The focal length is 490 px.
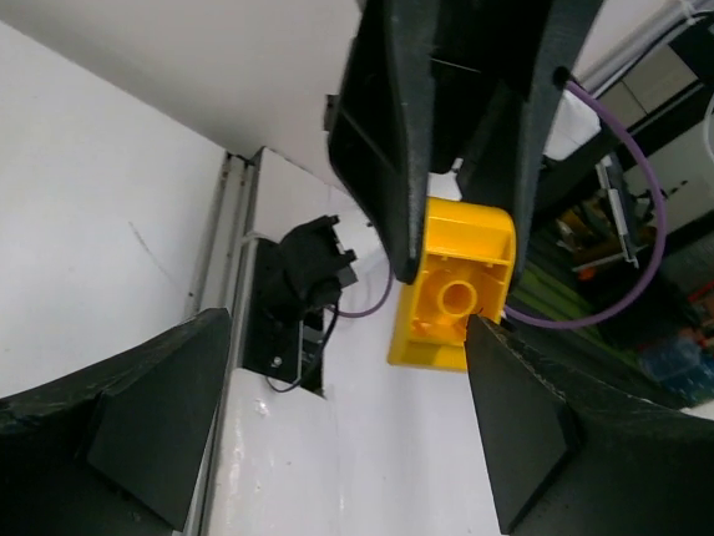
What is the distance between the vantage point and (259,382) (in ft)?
1.797

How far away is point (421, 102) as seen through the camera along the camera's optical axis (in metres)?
0.163

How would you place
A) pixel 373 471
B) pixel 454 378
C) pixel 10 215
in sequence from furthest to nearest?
pixel 454 378 > pixel 373 471 > pixel 10 215

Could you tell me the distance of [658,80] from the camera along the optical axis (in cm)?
301.0

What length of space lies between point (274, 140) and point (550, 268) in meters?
3.461

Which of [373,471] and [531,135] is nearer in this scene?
[531,135]

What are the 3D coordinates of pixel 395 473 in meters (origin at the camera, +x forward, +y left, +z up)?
(0.619, -0.049, -0.260)

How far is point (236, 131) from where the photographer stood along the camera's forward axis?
0.775 m

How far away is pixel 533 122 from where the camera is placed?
0.175m

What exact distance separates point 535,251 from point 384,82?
3.893 m

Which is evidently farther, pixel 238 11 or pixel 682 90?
pixel 682 90

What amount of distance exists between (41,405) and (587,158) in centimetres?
50.5

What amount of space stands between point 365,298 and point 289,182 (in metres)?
0.220

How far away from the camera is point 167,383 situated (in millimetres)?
106

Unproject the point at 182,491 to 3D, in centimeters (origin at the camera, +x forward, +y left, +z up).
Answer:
(11.5, 4.1, -5.3)

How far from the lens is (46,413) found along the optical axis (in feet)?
0.233

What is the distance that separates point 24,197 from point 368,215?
17.92 inches

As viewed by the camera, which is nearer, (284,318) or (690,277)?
(284,318)

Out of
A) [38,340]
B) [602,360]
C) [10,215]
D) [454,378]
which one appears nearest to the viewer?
[38,340]

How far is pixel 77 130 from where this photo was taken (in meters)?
0.580

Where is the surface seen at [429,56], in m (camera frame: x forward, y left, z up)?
(0.163, -0.024, 0.071)

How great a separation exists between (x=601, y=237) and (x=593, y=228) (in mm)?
96

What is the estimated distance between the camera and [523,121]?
0.175 metres
